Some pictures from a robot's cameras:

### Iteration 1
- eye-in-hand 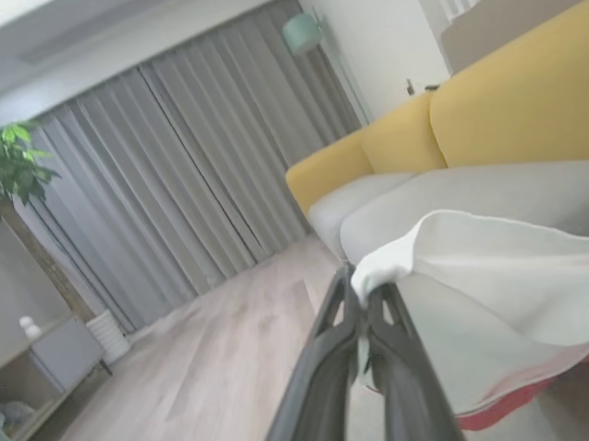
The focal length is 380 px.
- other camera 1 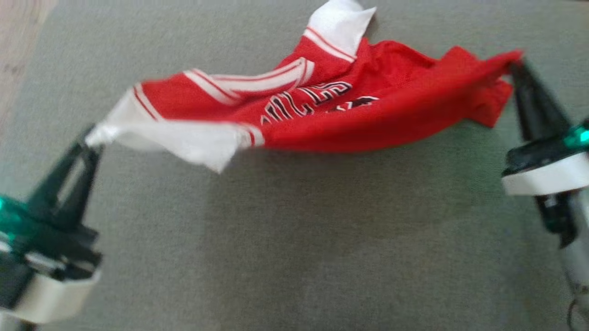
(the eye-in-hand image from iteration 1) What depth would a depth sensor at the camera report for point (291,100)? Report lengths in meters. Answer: About 3.67 meters
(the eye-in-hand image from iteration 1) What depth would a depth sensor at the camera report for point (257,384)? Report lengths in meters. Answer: About 1.43 meters

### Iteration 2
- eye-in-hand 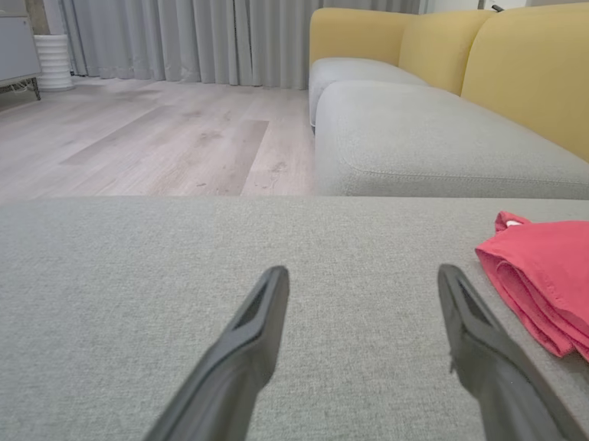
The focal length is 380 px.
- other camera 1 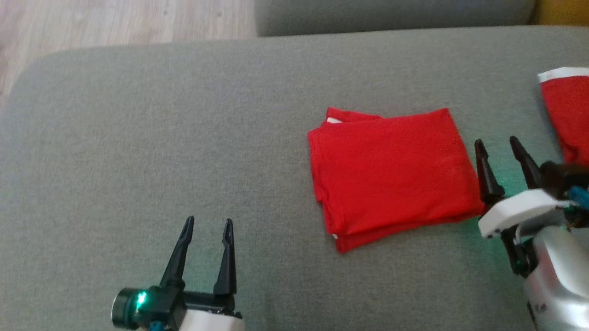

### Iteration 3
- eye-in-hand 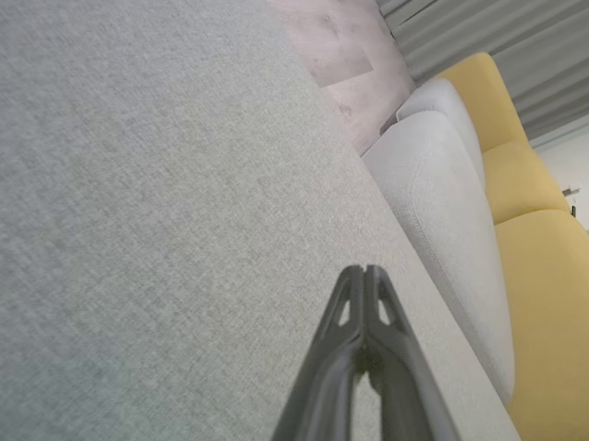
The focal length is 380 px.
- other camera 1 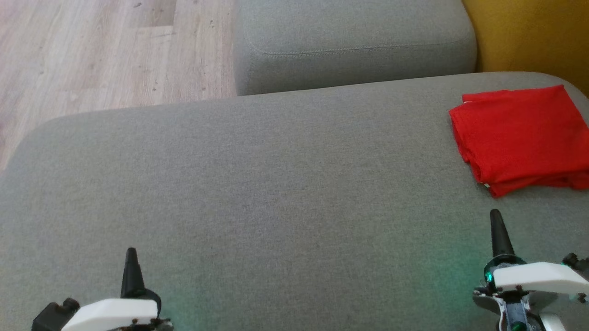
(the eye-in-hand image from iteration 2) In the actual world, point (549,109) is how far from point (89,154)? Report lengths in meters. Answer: About 1.72 meters
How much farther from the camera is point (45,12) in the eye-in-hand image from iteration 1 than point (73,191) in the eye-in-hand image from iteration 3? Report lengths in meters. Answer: 2.76 meters
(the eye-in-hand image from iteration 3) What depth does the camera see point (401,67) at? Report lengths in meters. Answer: About 3.06 meters
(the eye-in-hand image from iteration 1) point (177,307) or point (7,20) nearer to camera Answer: Point (7,20)
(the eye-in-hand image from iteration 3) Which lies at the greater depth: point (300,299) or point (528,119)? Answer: Point (528,119)
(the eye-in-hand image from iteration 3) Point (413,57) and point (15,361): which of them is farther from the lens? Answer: Point (413,57)
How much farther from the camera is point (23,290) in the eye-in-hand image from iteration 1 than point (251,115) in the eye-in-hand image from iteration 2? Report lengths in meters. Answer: 0.45 meters
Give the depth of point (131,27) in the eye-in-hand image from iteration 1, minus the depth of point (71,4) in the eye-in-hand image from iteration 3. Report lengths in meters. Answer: 3.32 meters
